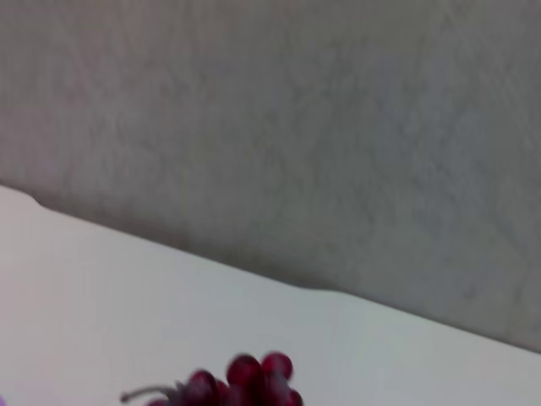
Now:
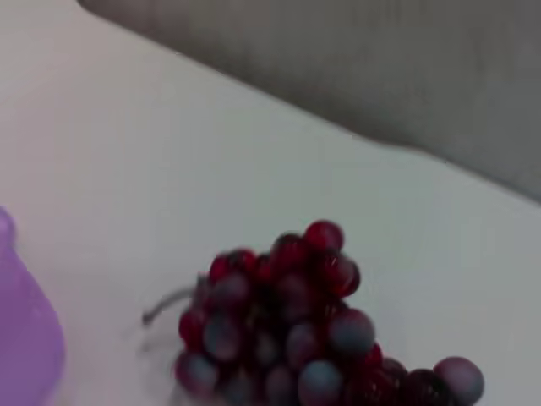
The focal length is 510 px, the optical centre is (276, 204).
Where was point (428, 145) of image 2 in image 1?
[343, 286]
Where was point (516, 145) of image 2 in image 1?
[412, 276]
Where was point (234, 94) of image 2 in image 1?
[174, 260]
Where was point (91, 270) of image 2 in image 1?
out of view
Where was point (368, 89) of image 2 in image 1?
[286, 244]
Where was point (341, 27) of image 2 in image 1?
[257, 199]
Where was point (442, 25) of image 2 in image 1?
[333, 190]
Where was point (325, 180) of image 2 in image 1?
[256, 322]
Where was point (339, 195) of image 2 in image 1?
[269, 333]
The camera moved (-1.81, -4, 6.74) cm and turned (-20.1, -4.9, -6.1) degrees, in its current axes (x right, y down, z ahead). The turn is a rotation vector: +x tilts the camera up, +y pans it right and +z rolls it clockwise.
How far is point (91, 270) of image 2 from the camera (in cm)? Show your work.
In image 1: out of view, so can't triangulate
Estimated depth ≈ 27.5 cm
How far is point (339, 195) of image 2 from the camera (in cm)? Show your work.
In image 1: (269, 333)
Lens distortion: small
Without the rotation = (269, 333) rotated by (20.1, 4.9, 6.1) degrees = (309, 152)
Disparity in y = 152 − 195 = -43 px
Pixels from centre = 152 − 204 = -52 px
Depth = (focal length × move down − pixels from centre × move ahead) / disparity = (510 × (-4) − (-52) × 6.74) / (-43) = (-2040 − (-350.48)) / (-43) = -1689.52 / (-43) = 39.3 cm
